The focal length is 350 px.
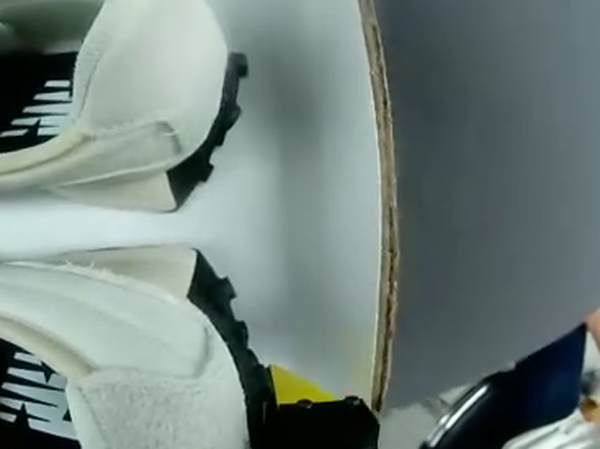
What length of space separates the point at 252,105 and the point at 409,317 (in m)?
0.166

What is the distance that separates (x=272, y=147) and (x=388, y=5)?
0.451 ft

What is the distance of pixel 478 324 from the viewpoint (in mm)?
245

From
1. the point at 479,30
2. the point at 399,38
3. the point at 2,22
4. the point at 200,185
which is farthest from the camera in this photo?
the point at 479,30

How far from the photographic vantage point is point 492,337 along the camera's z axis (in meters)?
0.254

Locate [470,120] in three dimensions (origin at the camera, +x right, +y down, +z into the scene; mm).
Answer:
(126, -75, 223)

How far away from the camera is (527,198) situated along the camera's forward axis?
0.250 metres

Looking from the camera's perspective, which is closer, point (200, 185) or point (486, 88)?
point (200, 185)

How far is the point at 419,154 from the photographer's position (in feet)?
0.690

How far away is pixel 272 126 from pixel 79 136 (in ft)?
0.367

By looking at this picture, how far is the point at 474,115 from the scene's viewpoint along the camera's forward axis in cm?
22.4

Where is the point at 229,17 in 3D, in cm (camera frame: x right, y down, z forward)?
(-3.4, -11.5, 16.3)

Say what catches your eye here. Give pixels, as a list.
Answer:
- shoes (146,446)

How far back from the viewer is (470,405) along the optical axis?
58.3 cm

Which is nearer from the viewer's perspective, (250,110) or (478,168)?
(250,110)

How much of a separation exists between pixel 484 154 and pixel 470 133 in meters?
0.021

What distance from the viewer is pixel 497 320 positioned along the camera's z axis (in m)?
0.253

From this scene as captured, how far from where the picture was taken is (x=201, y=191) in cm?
16.7
